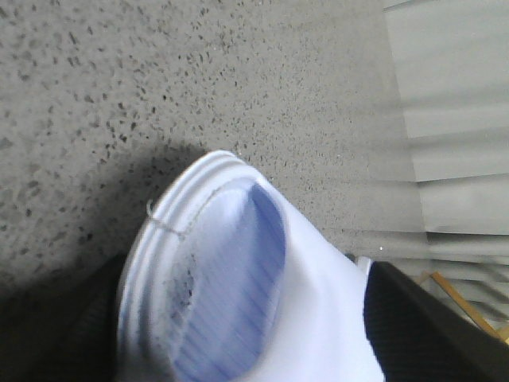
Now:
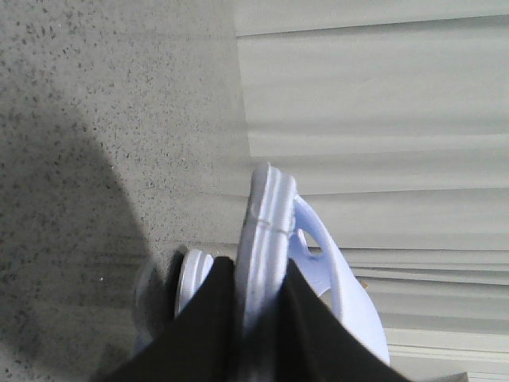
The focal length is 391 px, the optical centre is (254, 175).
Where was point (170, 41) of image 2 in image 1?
[317, 34]
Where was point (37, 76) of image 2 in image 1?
[200, 103]
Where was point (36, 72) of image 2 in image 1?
[199, 100]
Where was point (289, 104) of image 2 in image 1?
[452, 73]
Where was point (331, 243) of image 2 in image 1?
moved
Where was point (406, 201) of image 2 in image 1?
out of view
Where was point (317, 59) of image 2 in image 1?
[488, 14]
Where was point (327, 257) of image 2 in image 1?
moved
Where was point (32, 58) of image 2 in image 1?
[194, 88]
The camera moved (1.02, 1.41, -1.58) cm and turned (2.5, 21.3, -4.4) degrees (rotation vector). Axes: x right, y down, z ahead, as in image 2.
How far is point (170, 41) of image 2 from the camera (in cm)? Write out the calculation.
Match in image 1: (317, 34)
Lens distortion: small
Without the rotation = (317, 34) rotated by (-2.5, -21.3, 4.4) degrees = (180, 52)
Shift in y = 52 - 41 = 11 px
Pixels from centre = 52 - 175 = -123 px
Depth = (focal length × move down - pixels from centre × move ahead) / shift = (391 × 1.41 - (-123) × (-1.58)) / 11 = (551.31 - 194.34) / 11 = 356.97 / 11 = 32.5 cm
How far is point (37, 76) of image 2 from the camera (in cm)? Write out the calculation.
Match in image 1: (200, 103)
Lens distortion: small
Without the rotation = (200, 103) rotated by (-2.5, -21.3, 4.4) degrees = (43, 102)
Shift in y = 102 - 76 = 26 px
Pixels from centre = 102 - 175 = -73 px
Depth = (focal length × move down - pixels from centre × move ahead) / shift = (391 × 1.41 - (-73) × (-1.58)) / 26 = (551.31 - 115.34) / 26 = 435.97 / 26 = 16.8 cm
